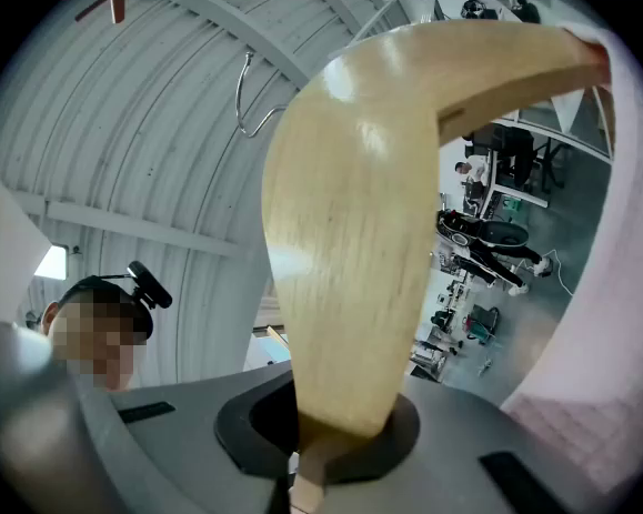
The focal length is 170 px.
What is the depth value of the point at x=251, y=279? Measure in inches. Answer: The depth is 69.7in.
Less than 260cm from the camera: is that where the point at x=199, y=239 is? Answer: yes
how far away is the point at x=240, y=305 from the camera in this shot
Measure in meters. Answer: 1.769m from the camera.
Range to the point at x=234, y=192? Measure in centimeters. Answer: The point at x=234, y=192 sits about 143.7cm away.
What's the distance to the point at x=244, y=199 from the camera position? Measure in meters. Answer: Estimated at 1.520m.
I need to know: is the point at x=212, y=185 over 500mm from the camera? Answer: yes
